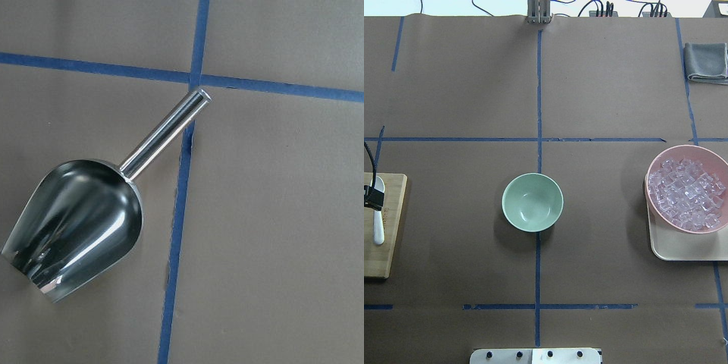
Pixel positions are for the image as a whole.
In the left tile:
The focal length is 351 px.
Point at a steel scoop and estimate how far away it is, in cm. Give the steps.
Position in the image: (77, 228)
Endpoints: (28, 278), (201, 88)
Size in the image = sqrt((201 - 28)^2 + (278 - 88)^2) = 257 px
Actual size: about 23.5 cm
Depth = focal length * actual size / size in the image = 351 * 23.5 / 257 = 32.1 cm
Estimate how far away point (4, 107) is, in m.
0.335
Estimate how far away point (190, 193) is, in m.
0.342
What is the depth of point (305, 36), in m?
0.332
